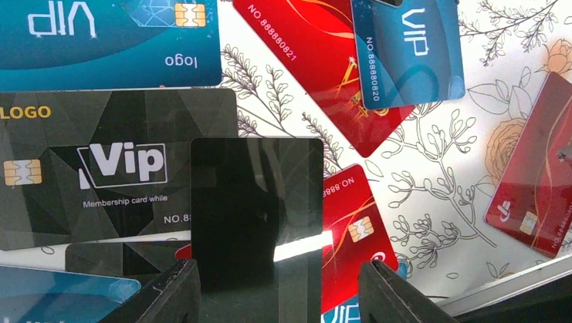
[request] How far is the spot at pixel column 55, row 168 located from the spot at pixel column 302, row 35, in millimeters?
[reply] 105 millimeters
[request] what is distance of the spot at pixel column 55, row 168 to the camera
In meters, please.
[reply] 0.114 meters
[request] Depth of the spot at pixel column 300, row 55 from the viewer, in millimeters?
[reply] 135 millimeters
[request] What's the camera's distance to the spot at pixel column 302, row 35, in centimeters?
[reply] 13.5 centimeters
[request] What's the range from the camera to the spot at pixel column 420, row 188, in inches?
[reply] 6.2 inches
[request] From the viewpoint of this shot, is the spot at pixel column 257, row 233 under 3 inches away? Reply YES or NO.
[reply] NO
